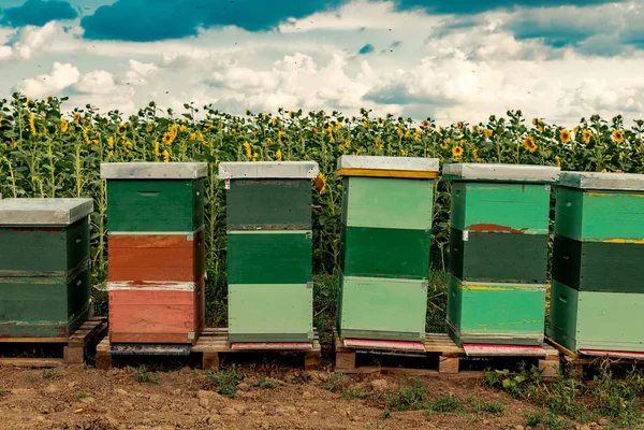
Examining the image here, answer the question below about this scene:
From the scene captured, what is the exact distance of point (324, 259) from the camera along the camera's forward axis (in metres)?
9.05

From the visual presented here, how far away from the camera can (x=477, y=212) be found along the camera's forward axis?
543cm

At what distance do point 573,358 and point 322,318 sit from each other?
2424 millimetres

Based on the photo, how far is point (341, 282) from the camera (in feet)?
18.4

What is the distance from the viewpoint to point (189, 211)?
5395mm

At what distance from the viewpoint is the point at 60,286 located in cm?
560

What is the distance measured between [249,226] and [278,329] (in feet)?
2.89

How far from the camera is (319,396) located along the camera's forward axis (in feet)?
16.9

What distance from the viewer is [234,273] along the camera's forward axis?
5.42m

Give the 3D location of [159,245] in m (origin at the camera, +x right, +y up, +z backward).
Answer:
(-1.29, -0.24, -5.44)

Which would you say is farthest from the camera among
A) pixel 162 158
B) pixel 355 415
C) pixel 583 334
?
pixel 162 158

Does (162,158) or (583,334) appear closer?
(583,334)

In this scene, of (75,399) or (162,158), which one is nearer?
(75,399)

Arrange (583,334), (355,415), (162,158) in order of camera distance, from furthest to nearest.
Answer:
(162,158) > (583,334) > (355,415)

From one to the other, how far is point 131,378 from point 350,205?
7.26 feet

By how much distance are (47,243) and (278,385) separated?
85.8 inches

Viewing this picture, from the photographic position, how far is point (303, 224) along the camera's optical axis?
5.36m

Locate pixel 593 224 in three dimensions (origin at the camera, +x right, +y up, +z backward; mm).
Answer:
(2160, -73, -5473)

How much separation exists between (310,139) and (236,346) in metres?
5.81

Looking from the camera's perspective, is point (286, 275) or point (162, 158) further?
point (162, 158)

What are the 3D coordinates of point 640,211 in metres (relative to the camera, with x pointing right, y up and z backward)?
(2.54, 0.03, -5.47)

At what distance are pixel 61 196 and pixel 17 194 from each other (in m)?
0.48

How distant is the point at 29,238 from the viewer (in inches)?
218
